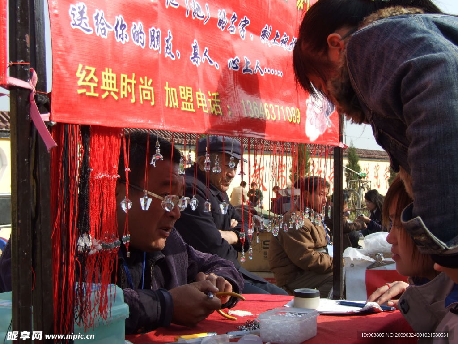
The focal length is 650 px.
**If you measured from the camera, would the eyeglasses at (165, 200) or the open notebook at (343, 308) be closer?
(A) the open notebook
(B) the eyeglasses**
(B)

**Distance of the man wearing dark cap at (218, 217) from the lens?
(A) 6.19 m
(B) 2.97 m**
(B)

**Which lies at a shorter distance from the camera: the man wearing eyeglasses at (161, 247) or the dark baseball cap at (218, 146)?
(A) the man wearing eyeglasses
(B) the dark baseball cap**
(A)

